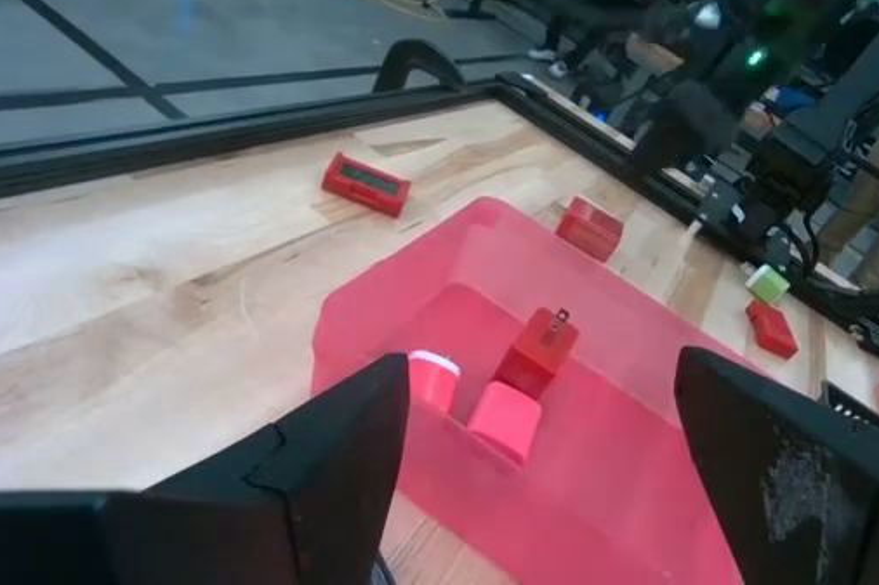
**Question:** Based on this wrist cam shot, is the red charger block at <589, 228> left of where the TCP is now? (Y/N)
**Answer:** N.

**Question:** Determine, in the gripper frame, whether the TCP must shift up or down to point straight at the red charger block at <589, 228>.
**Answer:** Move the gripper down.

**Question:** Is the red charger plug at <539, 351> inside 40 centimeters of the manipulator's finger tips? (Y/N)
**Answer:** Y.

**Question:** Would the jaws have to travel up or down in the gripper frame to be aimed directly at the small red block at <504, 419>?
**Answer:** To aim directly at the small red block at <504, 419>, the end effector must shift, in its own frame, down.

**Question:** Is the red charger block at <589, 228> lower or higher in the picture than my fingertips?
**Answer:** The red charger block at <589, 228> is higher in the picture.

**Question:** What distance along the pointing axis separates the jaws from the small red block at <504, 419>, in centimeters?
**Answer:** Estimated 13.6 centimeters.

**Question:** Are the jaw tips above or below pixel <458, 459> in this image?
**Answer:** In the image, the jaw tips are above pixel <458, 459>.

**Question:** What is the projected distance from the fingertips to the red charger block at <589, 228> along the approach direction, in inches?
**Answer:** I'd say 15.8 inches.

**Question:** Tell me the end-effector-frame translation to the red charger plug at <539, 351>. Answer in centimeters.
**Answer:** Go 1.0 centimeters right, 8.1 centimeters down and 16.7 centimeters forward.

